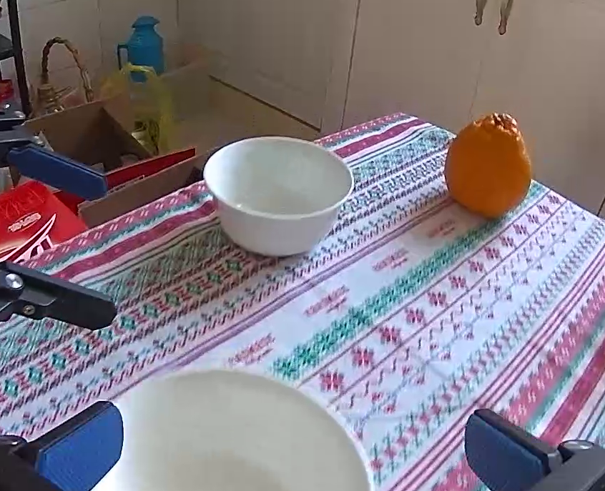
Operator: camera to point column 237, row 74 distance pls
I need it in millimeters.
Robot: I'd estimate 1742 mm.
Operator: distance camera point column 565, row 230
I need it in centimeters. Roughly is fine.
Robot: 47 cm.
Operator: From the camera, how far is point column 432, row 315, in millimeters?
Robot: About 365 mm.
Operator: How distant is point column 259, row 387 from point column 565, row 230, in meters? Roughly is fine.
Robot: approx 0.38 m
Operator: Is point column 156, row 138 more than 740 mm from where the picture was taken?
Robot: yes
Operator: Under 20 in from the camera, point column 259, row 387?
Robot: yes
